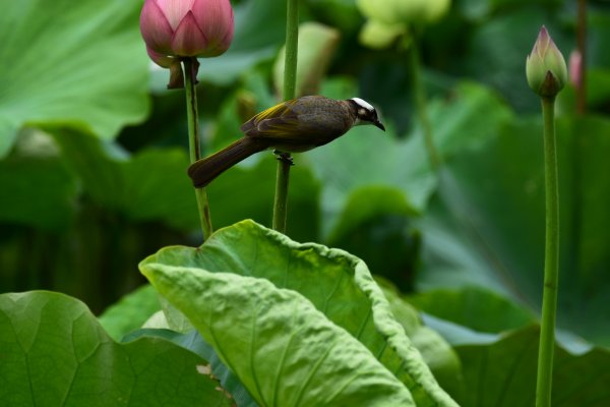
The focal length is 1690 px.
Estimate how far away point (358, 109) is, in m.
1.559
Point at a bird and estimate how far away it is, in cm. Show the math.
Location: (288, 131)
Edges: (188, 168), (367, 103)
Size in the image = √((367 - 188)² + (168 - 103)²) = 190 px
Actual size ≈ 16.9 cm
Depth = focal length × actual size / size in the image = 1690 × 16.9 / 190 = 150.3 cm
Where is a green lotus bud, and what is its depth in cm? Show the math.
Location: (546, 66)
Edges: (542, 26), (548, 97)
Size in the image = √((548 - 542)² + (97 - 26)²) = 71 px
Actual size ≈ 6.0 cm
Depth = focal length × actual size / size in the image = 1690 × 6.0 / 71 = 142.8 cm
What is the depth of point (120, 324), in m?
2.093
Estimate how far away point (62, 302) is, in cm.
153.2
